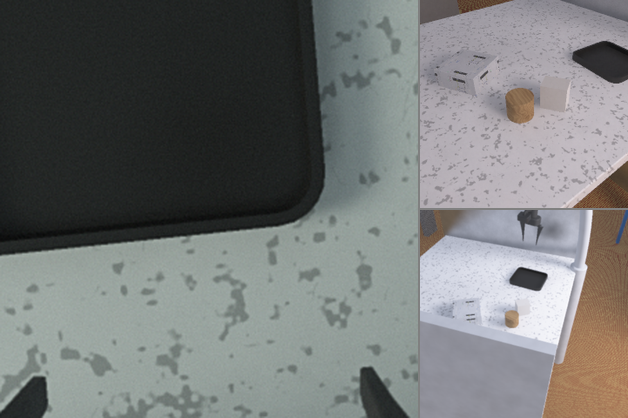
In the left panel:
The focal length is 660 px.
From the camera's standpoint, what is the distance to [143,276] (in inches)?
12.05

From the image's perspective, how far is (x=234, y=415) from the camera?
31.8 cm

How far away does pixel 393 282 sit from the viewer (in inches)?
12.02

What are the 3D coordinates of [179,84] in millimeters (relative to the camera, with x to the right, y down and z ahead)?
(-13, -55, 287)

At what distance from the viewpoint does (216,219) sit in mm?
285

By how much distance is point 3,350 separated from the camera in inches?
12.35

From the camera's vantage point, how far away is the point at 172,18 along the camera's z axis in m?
0.281

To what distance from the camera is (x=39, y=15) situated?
11.11 inches

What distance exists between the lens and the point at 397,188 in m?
0.297

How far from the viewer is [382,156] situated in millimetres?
294
